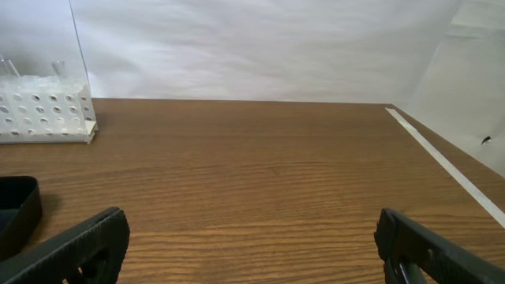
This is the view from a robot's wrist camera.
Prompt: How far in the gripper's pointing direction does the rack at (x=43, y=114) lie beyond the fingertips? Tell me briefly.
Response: About 28.5cm.

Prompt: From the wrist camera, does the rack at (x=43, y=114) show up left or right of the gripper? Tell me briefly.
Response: Looks like left.

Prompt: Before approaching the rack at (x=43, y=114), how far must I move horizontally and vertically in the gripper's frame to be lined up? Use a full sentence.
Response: It's 32.1cm to the left and 7.1cm down in the gripper's frame.

